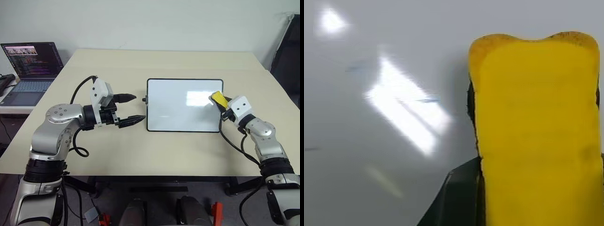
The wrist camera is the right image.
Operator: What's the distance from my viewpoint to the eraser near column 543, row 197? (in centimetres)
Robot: 7.8 cm
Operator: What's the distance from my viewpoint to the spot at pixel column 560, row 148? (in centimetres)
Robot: 8.3 cm
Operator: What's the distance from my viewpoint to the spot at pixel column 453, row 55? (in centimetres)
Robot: 11.8 cm
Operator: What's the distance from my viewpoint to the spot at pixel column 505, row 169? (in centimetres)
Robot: 8.2 cm
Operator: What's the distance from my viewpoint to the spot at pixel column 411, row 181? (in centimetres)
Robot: 10.7 cm
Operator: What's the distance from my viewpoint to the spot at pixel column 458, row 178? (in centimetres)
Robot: 8.3 cm
